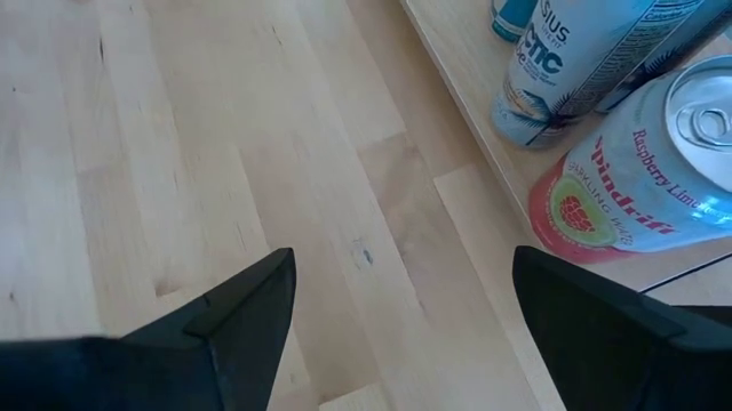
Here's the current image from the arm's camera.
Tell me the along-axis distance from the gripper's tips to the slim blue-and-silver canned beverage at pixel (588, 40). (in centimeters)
around 7.6 cm
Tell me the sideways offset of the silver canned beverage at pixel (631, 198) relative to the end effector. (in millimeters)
right 92 mm
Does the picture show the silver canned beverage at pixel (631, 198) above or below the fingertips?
above
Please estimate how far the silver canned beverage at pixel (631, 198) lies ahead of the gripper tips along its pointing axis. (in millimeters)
around 39 mm
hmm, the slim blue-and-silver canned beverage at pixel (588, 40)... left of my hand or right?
right
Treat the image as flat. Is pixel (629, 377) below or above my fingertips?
below
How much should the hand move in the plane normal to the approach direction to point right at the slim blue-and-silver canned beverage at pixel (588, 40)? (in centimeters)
right 8.4 cm, up 6.7 cm
